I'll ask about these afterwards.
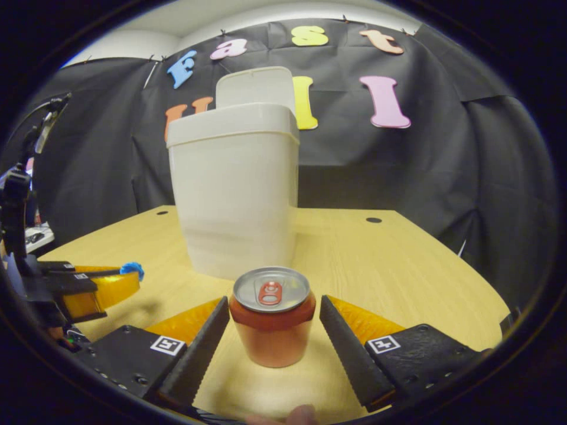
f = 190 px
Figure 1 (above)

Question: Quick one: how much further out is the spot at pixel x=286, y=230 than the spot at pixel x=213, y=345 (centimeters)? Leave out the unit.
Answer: 19.5

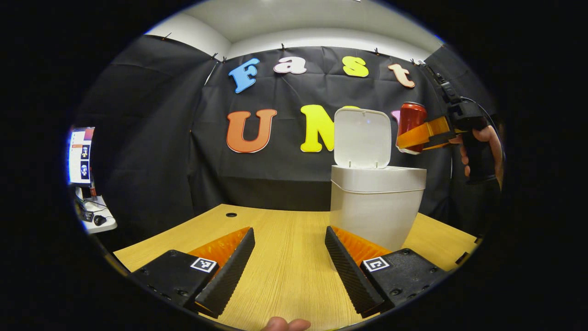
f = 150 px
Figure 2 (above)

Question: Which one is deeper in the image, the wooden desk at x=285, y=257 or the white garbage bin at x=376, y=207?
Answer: wooden desk

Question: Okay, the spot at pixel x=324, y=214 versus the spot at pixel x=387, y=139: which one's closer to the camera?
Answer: spot at pixel x=387, y=139

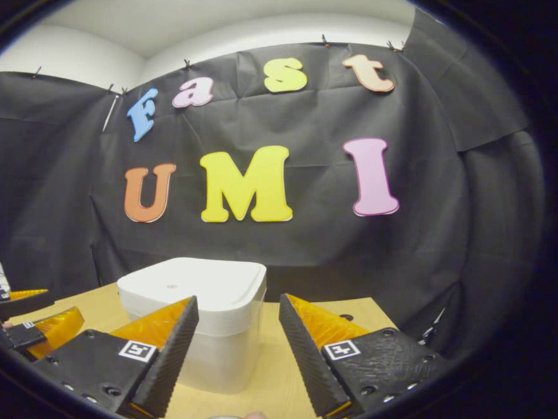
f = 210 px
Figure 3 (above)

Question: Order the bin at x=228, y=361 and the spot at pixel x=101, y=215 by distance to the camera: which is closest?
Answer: bin at x=228, y=361

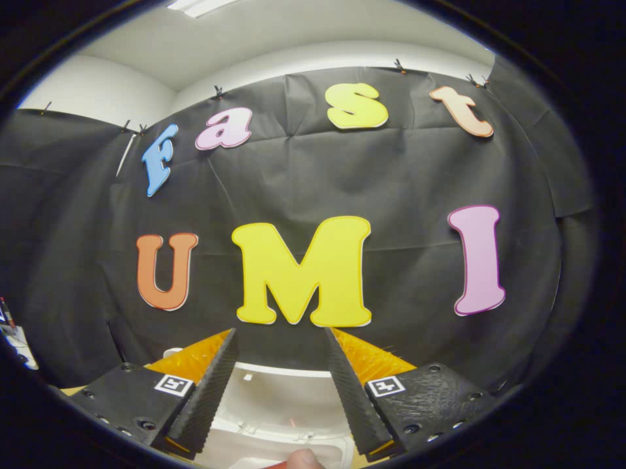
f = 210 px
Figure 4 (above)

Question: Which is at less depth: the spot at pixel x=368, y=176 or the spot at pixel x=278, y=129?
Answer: spot at pixel x=368, y=176

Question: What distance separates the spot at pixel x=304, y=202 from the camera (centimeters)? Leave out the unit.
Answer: 52.1

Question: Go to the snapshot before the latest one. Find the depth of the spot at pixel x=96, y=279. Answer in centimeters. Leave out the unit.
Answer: 75.6

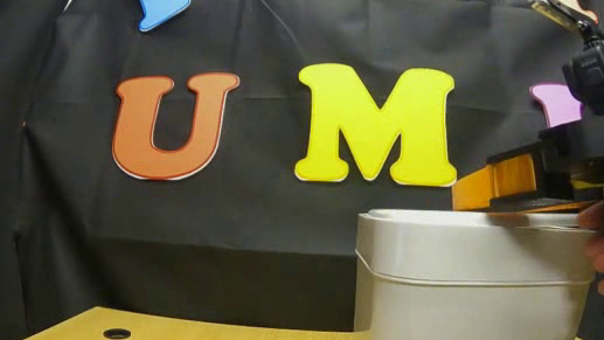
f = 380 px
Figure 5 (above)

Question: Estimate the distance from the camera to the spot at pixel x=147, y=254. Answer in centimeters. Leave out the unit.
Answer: 68.9

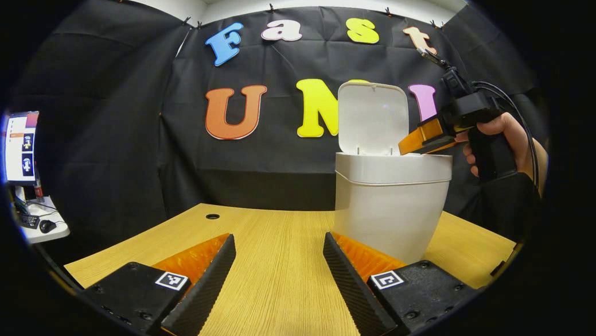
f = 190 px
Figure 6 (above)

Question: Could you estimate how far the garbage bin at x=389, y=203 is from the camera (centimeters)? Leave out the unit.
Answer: 23.1

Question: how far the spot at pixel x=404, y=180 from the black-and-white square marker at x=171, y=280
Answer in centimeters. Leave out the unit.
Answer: 26.8

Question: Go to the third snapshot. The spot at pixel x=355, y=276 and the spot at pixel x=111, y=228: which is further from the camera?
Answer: spot at pixel x=111, y=228

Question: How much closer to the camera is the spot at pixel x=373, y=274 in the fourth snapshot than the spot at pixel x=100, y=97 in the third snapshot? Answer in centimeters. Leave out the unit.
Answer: 32.3

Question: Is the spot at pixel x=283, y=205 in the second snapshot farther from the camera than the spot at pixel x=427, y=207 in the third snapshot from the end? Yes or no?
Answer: yes

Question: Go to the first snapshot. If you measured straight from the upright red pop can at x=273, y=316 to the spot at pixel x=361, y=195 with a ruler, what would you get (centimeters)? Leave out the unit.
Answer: 67.9

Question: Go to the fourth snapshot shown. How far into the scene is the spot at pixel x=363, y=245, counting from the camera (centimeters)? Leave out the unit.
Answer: 47.7

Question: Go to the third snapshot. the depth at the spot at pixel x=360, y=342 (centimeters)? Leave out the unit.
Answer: 7.0

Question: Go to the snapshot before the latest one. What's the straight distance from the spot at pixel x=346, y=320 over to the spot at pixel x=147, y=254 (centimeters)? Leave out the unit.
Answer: 42.4

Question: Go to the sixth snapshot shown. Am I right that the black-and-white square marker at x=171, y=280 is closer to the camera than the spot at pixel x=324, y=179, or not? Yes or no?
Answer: yes

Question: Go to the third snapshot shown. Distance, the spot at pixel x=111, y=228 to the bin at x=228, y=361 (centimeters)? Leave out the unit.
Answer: 101.6

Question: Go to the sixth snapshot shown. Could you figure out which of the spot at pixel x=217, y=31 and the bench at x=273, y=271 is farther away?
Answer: spot at pixel x=217, y=31

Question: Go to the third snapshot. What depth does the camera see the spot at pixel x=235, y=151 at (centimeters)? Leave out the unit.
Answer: 75.3

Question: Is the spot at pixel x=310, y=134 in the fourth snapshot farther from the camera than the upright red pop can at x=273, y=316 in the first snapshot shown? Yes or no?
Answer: yes

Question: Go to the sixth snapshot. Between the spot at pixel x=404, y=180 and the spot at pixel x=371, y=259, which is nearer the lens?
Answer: spot at pixel x=371, y=259

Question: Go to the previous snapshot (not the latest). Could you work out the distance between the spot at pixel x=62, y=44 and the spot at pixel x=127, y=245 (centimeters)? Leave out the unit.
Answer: 65.7

